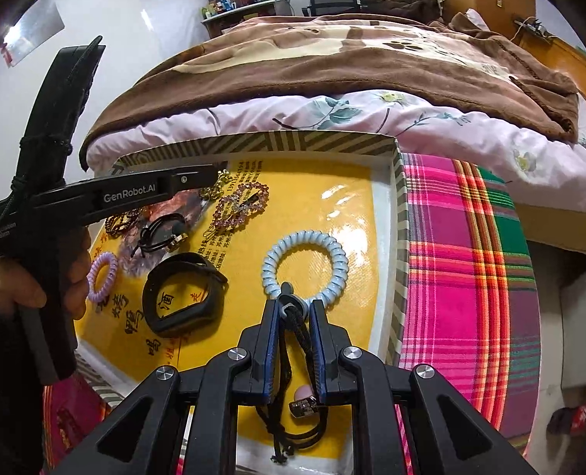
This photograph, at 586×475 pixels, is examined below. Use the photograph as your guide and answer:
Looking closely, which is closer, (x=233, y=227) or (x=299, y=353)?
(x=299, y=353)

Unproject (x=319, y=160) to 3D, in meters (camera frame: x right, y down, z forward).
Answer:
(0.023, -0.065, 0.193)

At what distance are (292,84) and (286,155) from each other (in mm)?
307

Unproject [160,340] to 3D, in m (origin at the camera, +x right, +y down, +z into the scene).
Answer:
(-0.096, 0.073, 0.140)

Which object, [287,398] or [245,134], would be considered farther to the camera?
[245,134]

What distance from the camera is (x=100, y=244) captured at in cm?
21.1

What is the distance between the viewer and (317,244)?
15.7cm

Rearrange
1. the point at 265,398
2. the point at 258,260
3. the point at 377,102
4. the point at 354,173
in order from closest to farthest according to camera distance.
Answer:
1. the point at 265,398
2. the point at 258,260
3. the point at 354,173
4. the point at 377,102

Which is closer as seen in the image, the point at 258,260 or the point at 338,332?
the point at 338,332

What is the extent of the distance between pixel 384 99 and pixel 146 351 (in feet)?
1.482

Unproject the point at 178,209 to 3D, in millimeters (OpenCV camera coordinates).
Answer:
(-107, -27, 203)

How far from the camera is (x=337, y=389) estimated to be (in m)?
0.060

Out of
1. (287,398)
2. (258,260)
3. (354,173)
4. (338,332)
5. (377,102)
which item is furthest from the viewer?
(377,102)

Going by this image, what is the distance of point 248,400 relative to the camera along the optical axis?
2.35 inches

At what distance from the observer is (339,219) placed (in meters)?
0.166

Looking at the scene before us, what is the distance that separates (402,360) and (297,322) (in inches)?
2.60

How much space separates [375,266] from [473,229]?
0.088 m

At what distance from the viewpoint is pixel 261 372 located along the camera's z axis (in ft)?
0.218

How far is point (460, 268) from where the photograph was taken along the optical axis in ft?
0.430

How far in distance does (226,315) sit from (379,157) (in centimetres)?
16.2

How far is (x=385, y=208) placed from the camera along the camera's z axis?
0.164 metres

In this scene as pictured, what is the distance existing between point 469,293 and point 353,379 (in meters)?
0.111

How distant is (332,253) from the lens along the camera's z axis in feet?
0.477
